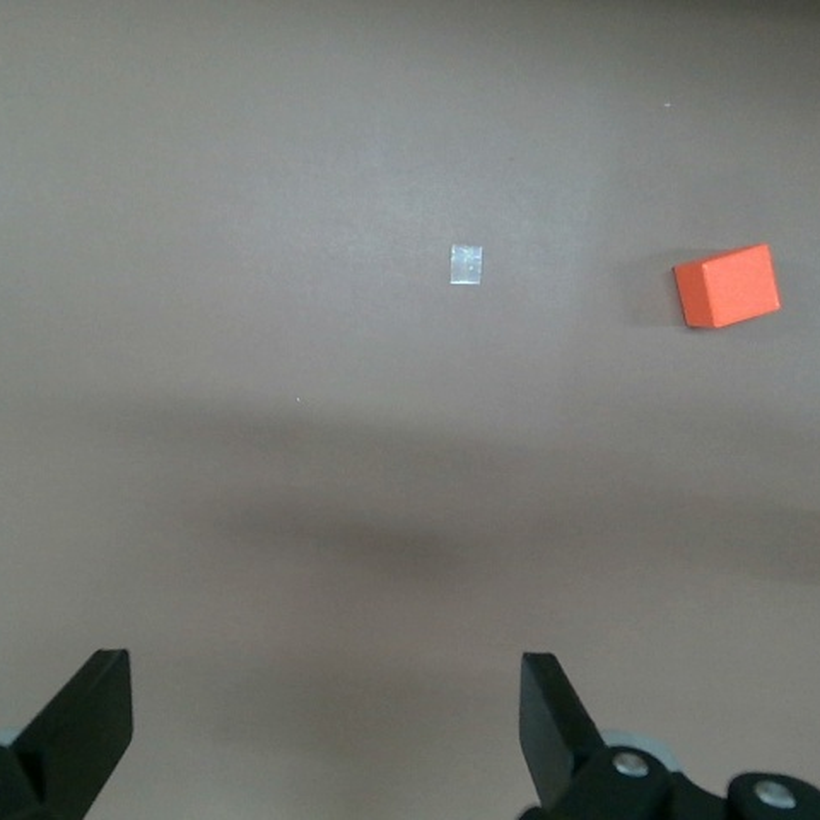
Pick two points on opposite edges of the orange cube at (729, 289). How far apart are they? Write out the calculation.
Physical size: about 5.1 cm
Edges: (720, 253), (737, 321)
Apparent size = sqrt((737 - 720)^2 + (321 - 253)^2) = 70 px
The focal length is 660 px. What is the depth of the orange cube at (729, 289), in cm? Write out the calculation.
Distance from the camera = focal length * physical size / apparent size = 660 * 5.1 / 70 = 48.1 cm
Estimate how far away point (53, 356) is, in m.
0.536
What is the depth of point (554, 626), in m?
0.568
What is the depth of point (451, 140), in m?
0.501
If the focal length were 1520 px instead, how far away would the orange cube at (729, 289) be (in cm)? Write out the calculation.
Distance from the camera = focal length * physical size / apparent size = 1520 * 5.1 / 70 = 110.7 cm
